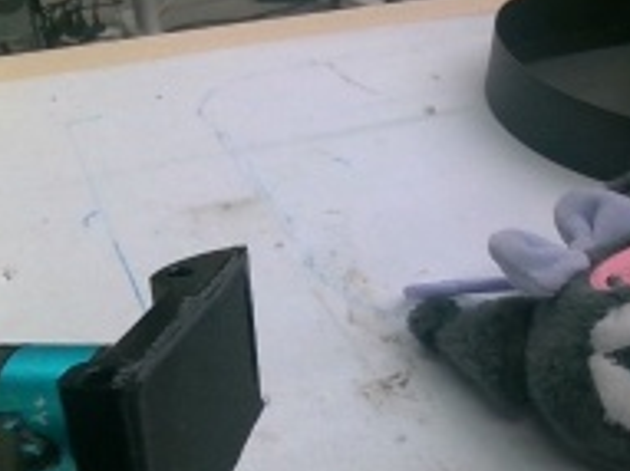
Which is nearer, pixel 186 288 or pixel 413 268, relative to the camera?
pixel 186 288

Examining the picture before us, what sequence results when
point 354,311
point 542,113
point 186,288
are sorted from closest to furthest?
point 186,288
point 354,311
point 542,113

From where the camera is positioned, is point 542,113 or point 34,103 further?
point 34,103

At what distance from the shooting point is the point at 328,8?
82.05 inches

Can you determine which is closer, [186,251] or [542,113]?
[186,251]

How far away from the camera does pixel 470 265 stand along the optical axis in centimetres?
23.7

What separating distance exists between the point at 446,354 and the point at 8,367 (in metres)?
0.134

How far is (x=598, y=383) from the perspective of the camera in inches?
5.94

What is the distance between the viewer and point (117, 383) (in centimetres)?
7.2

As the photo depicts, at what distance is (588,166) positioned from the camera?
0.275 metres

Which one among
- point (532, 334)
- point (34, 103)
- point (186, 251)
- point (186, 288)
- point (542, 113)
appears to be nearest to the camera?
point (186, 288)

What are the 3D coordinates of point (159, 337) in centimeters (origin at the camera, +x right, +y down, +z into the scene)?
(-1.6, 1.1, 7.9)

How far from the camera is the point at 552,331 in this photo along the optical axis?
0.544 feet

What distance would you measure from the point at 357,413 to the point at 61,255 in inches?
4.55

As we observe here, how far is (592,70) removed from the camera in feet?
1.162

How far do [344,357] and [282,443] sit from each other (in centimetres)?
3.3

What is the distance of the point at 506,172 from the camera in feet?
0.923

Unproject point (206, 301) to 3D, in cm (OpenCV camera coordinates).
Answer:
(-1.2, 0.8, 8.8)

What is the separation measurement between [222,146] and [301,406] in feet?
0.447

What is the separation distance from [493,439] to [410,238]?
87 mm

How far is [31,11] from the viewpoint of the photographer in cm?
149.8

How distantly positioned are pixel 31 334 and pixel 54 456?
0.150 meters

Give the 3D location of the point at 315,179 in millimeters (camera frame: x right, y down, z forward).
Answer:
(1, -21, 279)
